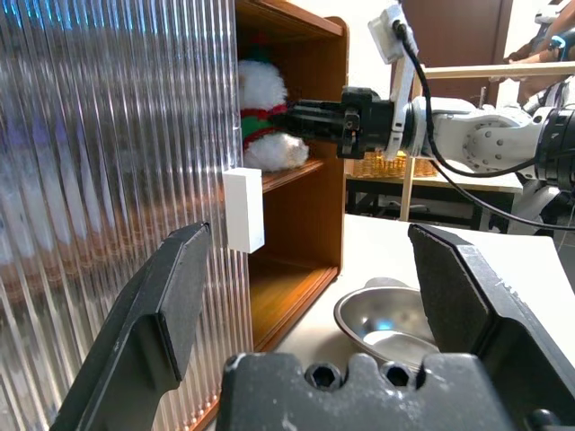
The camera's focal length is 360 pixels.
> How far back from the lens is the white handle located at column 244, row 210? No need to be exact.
Approximately 0.26m.
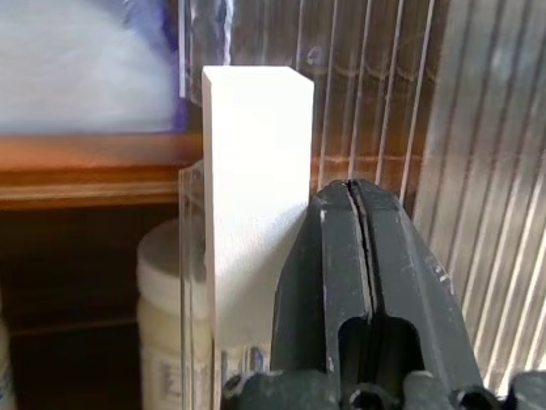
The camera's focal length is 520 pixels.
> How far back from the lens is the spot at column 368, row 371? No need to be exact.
Approximately 0.07m.
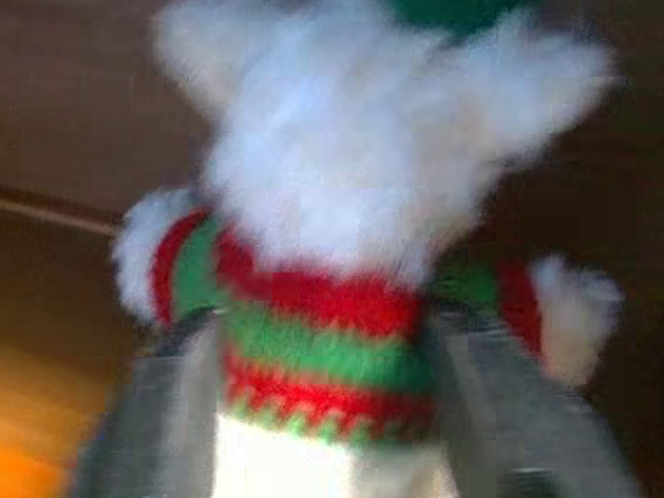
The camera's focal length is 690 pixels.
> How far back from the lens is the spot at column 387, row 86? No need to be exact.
Approximately 0.11m.
